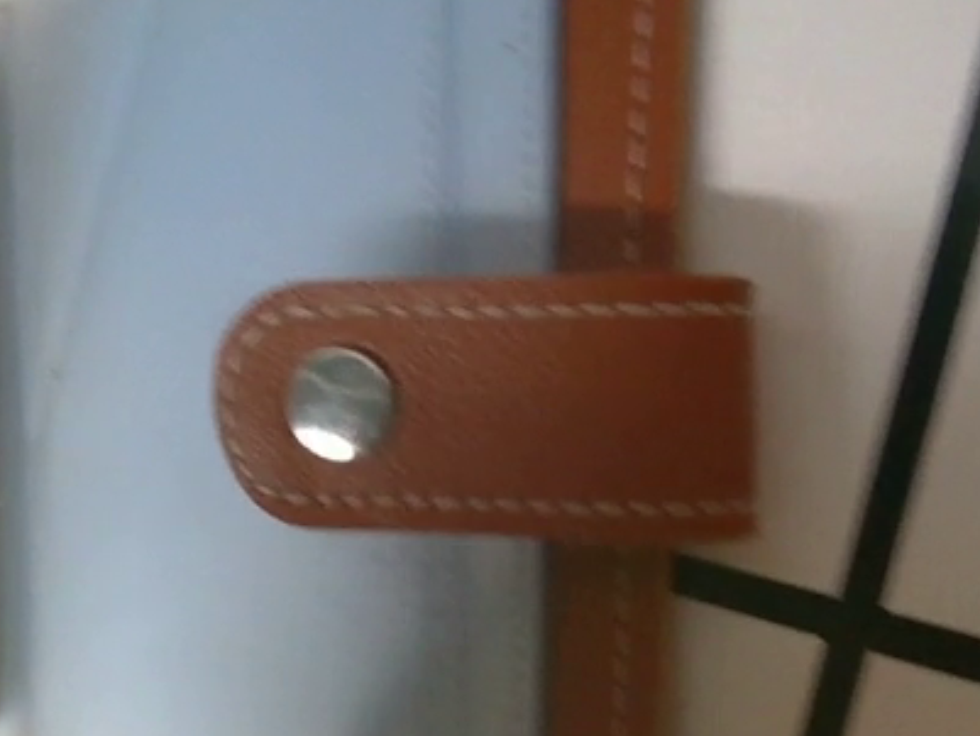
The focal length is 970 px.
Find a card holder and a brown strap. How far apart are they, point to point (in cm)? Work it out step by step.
Card holder: at (355, 174), depth ~ 9.3 cm
Brown strap: at (568, 407), depth ~ 7.7 cm
Gap in the image plane ~ 3.0 cm
Depth gap = 9.3 - 7.7 = 1.6 cm
Straight-line distance = sqrt(gap in the image plane**2 + depth gap**2) = sqrt(3.0**2 + 1.6**2) = 3.4 cm
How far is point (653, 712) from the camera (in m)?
0.089
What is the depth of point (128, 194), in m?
0.106
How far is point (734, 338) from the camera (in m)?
0.073
